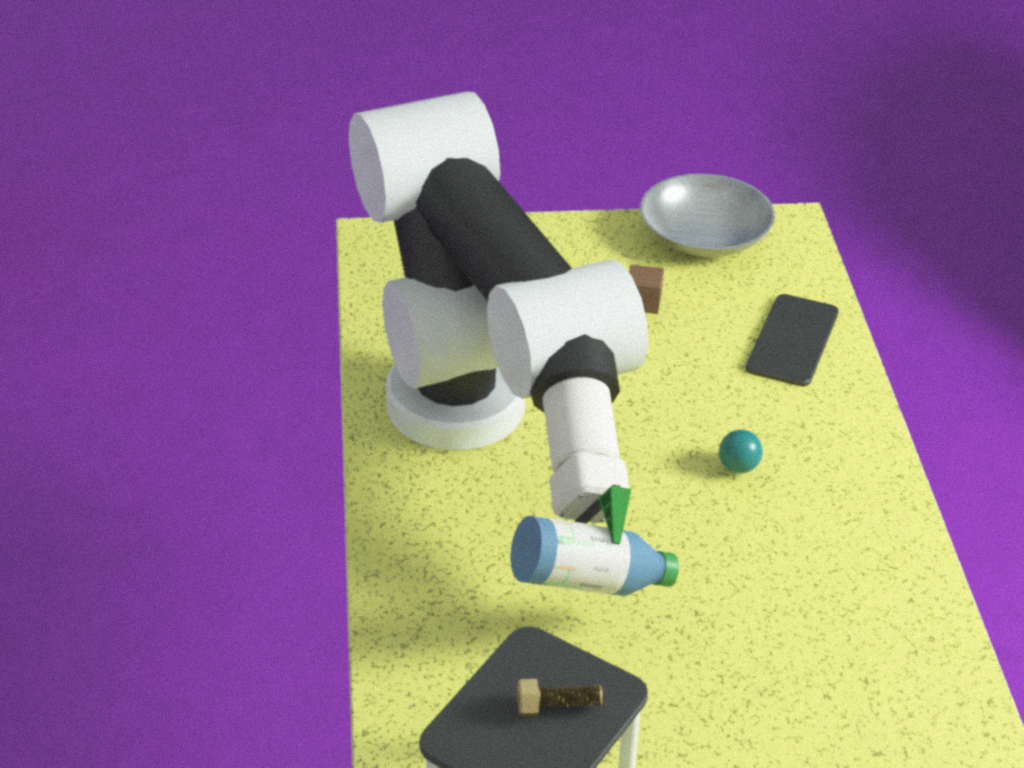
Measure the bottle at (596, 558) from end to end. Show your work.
Actual span: about 14.7 cm
Opposite edges: (511, 547), (678, 570)
Span in pixels = sqrt((678 - 511)^2 + (570 - 547)^2) = 169 px
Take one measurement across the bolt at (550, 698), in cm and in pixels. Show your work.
Actual span: about 6.3 cm
Opposite edges: (517, 698), (601, 698)
Span in pixels = 601 - 517 = 84 px
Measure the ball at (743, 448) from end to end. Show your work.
Actual span: about 4.1 cm
Opposite edges: (725, 467), (755, 436)
Span in pixels = sqrt((755 - 725)^2 + (467 - 436)^2) = 43 px
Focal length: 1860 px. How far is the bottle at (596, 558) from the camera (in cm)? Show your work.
Depth = focal length * actual span / span in pixels = 1860 * 14.7 / 169 = 161.8 cm
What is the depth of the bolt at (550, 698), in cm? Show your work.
Depth = focal length * actual span / span in pixels = 1860 * 6.3 / 84 = 139.5 cm
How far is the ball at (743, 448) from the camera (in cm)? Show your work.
Depth = focal length * actual span / span in pixels = 1860 * 4.1 / 43 = 177.3 cm
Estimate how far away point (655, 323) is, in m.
1.970
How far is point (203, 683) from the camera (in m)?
2.639
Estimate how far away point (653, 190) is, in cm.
210.8
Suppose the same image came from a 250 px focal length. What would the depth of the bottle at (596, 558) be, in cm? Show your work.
Depth = focal length * actual span / span in pixels = 250 * 14.7 / 169 = 21.7 cm
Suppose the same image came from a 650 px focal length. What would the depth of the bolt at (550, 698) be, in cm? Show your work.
Depth = focal length * actual span / span in pixels = 650 * 6.3 / 84 = 48.8 cm
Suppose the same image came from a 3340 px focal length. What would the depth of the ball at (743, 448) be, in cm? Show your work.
Depth = focal length * actual span / span in pixels = 3340 * 4.1 / 43 = 318.5 cm
